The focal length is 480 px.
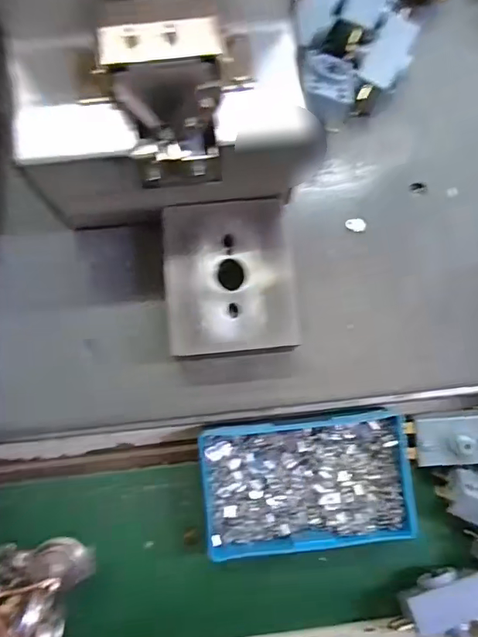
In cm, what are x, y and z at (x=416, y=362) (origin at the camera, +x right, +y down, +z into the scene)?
(10.3, 2.5, 28.1)

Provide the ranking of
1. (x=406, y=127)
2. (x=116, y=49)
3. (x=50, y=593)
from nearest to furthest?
(x=116, y=49)
(x=50, y=593)
(x=406, y=127)

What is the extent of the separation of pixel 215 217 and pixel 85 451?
15.9 centimetres

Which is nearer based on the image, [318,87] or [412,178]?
[318,87]

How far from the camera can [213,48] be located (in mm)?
187

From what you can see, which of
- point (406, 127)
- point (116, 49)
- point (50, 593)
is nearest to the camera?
point (116, 49)

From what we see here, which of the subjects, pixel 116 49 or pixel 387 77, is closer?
pixel 116 49

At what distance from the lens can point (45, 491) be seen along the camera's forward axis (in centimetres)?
27.8

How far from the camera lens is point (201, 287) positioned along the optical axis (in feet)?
0.829

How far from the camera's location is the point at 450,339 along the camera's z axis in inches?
11.13

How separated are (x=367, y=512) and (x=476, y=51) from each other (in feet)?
0.957

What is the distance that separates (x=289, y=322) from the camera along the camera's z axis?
0.825ft

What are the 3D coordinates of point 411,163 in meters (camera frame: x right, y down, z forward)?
(0.106, -0.095, 0.296)

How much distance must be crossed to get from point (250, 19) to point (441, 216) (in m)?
0.157

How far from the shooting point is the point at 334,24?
28.5cm

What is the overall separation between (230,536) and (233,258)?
0.159 meters

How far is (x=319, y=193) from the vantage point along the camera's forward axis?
0.957 feet

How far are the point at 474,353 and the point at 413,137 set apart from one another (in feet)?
0.446

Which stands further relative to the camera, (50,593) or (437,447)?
(437,447)

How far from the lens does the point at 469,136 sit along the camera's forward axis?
29.9cm

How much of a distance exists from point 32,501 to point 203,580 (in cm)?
11.0

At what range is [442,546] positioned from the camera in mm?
288

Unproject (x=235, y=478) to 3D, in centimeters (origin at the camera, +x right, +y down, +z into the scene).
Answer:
(-0.2, 9.3, 28.3)
